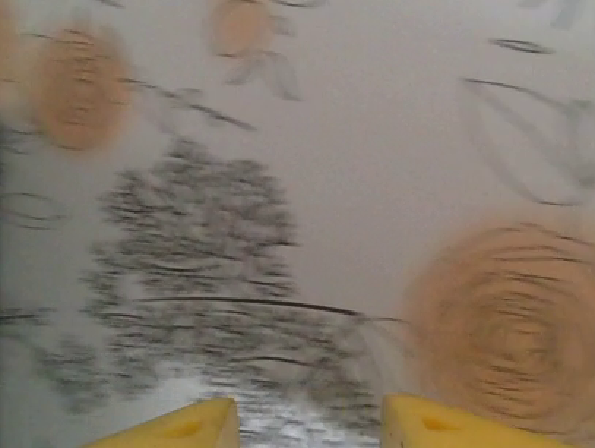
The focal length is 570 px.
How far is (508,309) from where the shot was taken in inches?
3.76

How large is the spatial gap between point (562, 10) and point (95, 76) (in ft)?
0.308

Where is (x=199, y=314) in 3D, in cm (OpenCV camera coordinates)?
(-2.0, 1.9, 11.9)

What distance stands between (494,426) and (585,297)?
28 millimetres

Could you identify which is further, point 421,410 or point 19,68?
point 19,68

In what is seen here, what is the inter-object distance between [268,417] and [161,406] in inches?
1.00

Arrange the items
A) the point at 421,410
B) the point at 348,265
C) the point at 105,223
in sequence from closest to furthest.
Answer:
the point at 421,410
the point at 348,265
the point at 105,223

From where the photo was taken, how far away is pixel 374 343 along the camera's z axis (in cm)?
10.5

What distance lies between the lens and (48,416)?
13.8cm

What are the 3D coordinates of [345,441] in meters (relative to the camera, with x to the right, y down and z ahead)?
(0.009, 0.041, 0.109)

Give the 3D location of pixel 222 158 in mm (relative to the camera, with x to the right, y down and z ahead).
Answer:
(-15, -13, 114)

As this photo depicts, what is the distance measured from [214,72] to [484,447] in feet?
0.269

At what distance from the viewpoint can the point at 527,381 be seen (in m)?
0.095

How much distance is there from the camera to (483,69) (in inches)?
3.69

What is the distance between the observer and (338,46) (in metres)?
0.103

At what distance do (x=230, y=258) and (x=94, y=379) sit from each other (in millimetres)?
46

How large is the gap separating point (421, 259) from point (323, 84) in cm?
3.6

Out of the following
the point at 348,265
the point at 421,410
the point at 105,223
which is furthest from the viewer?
the point at 105,223

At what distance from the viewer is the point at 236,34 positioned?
111mm

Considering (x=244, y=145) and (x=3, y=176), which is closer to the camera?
(x=244, y=145)

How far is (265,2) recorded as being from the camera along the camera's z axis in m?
0.108

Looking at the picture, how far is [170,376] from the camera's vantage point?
0.123 meters
